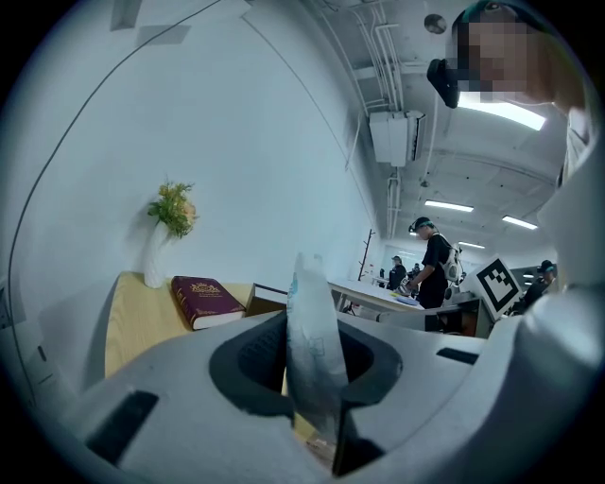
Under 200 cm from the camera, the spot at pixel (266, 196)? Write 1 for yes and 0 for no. 1
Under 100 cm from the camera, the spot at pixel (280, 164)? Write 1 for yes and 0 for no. 1
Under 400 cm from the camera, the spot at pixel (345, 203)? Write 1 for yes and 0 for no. 1
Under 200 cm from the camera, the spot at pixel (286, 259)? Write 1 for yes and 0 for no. 1
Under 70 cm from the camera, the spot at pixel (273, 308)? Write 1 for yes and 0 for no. 1
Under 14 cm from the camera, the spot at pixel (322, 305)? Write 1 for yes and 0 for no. 1
